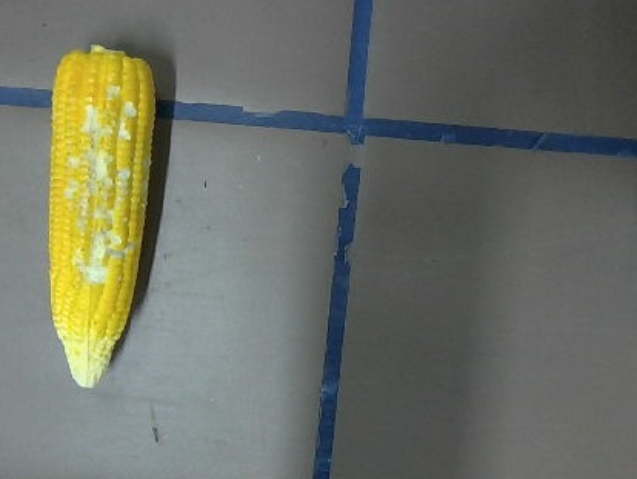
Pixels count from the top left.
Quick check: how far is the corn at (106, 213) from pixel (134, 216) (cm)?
1.6 centimetres.

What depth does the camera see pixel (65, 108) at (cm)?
34.9 centimetres.

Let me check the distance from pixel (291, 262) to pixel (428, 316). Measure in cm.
8.6 centimetres.

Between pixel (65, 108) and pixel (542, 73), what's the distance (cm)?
25.1 centimetres.

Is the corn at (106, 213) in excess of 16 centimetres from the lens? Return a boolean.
True

